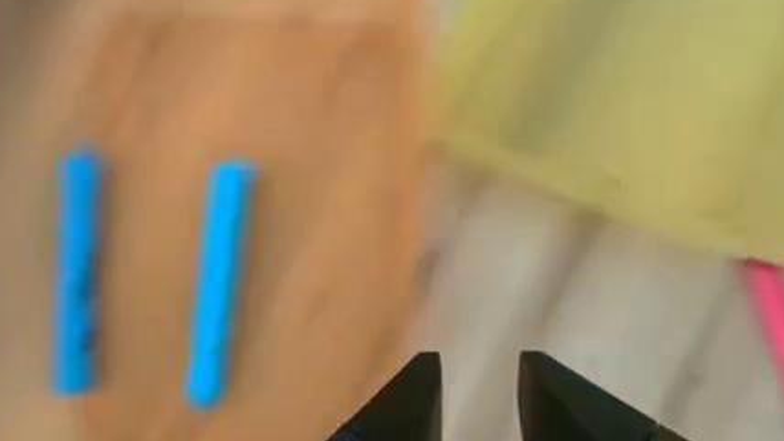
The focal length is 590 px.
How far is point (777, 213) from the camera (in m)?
0.310
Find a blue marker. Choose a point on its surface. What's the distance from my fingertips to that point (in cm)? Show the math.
Where the fingertips would meet: pixel (484, 383), depth ≈ 11.0 cm
Blue marker: pixel (231, 183), depth ≈ 28.5 cm
Ahead = object depth - fingertip depth = 28.5 - 11.0 = 17.5 cm
Right of the fingertips ≈ -10.6 cm
Down from the fingertips ≈ -6.5 cm
Distance = √(ahead² + right² + down²) = √(17.5² + (-10.6)² + (-6.5)²) = 21.5 cm
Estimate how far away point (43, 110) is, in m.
0.296
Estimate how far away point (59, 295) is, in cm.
29.4
